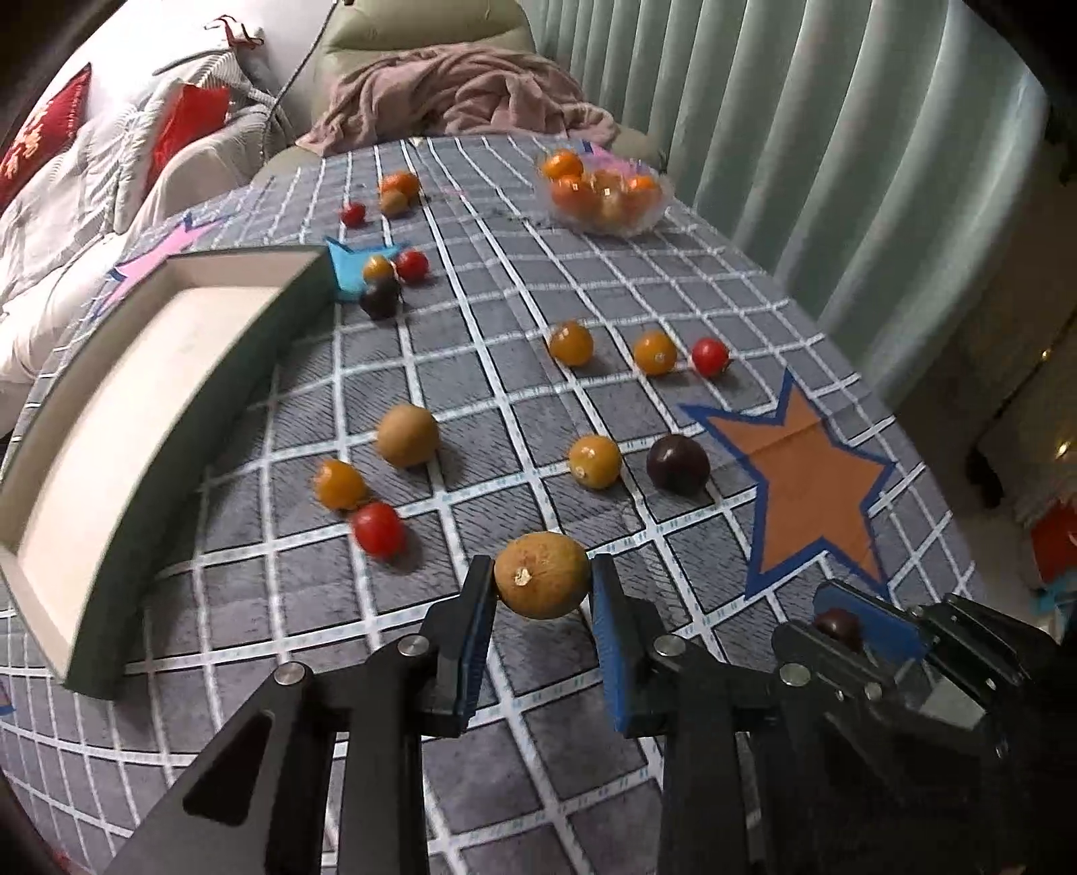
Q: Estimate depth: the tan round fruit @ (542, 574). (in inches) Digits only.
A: 4.2
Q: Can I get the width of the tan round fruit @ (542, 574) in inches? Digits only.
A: 1.0
